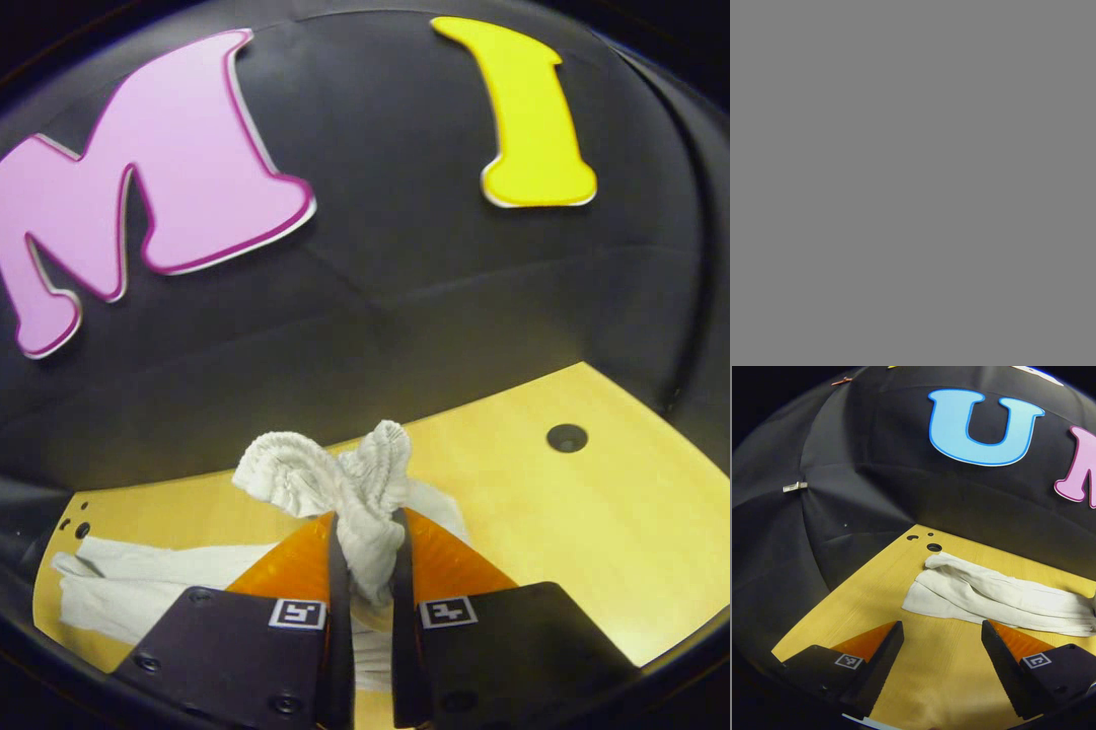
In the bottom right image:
Query: Between the wooden table near <942, 669> and the black booth wall near <861, 497>, which is nearer the lens?
Result: The wooden table
Query: What's the camera depth reading for the point at <1044, 575>?
Result: 0.457 metres
Query: how much further back is the point at <913, 592> compared to the point at <919, 622>
Result: 0.070 metres
Query: Is the point at <814, 489> farther from the camera than the point at <885, 545>?
Result: Nope
Query: How far from the camera would you say the point at <905, 657> is?
Result: 0.241 metres
